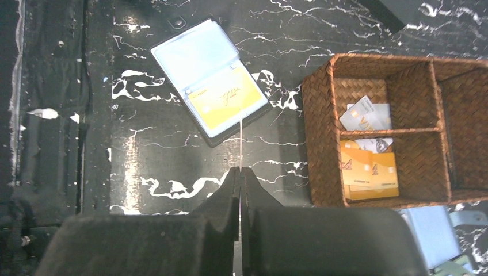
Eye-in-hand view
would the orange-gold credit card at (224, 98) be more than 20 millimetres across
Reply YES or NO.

YES

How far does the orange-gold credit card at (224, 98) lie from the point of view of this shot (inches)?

13.1

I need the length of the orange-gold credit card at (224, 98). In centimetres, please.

8.9

